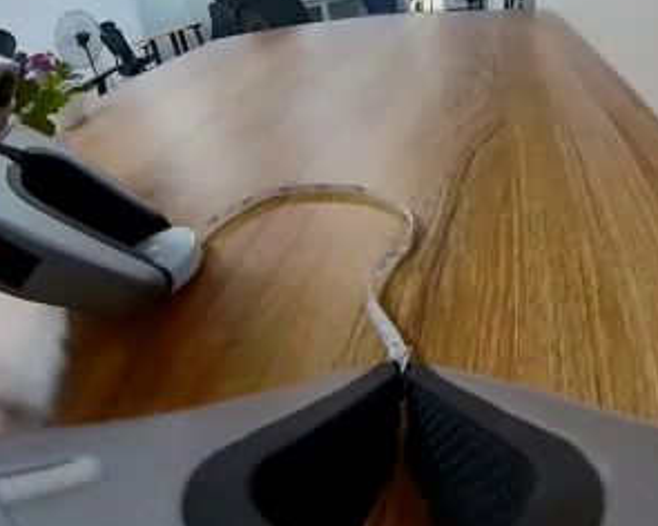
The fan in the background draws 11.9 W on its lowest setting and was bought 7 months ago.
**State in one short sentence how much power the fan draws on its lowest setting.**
The fan draws 11.9 W on its lowest setting.

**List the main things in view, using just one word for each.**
Table, tape, grippers, plant, fan, chairs

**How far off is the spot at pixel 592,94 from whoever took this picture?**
Maybe 23 cm.

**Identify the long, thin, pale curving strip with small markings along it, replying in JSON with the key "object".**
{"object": "measuring tape"}

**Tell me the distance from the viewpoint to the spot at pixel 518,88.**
It's roughly 26 cm from the lens.

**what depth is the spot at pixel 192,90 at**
Roughly 49 cm from the viewpoint.

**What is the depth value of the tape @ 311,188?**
22 cm.

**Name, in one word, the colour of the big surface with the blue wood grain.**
Brown

